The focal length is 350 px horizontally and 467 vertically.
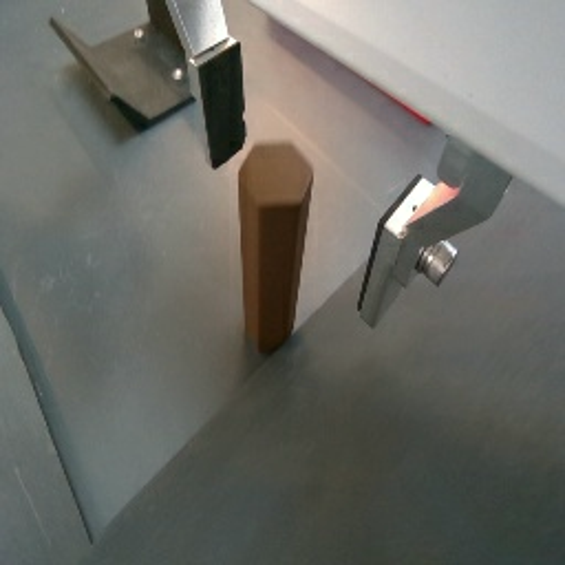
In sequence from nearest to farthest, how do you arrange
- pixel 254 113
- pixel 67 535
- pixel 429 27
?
pixel 429 27 → pixel 67 535 → pixel 254 113

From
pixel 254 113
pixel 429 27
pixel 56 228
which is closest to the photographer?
pixel 429 27

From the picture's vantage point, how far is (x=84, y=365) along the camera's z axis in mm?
212

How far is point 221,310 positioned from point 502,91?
0.19 meters

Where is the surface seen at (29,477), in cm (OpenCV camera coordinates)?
(-11.8, 7.1, 16.4)

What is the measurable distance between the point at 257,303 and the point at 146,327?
8.6 cm

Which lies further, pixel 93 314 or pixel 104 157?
pixel 104 157

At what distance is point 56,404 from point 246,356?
113mm

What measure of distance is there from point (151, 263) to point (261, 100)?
17.2cm

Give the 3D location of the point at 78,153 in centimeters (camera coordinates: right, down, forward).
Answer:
(-17.1, -8.4, 29.5)

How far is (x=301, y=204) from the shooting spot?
0.463 ft

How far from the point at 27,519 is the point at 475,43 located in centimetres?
20.7

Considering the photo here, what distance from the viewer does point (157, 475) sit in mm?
184

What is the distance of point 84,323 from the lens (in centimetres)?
22.4

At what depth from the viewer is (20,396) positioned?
186mm

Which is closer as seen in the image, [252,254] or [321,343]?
[252,254]

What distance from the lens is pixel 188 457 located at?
17.9 centimetres

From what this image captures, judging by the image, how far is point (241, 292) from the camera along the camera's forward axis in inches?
9.43

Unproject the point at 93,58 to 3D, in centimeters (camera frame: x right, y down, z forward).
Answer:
(-17.0, -15.6, 31.7)

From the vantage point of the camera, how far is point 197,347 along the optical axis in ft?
0.72

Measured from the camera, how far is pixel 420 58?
70mm

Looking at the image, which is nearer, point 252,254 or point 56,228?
point 252,254

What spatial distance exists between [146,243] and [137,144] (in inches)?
3.50
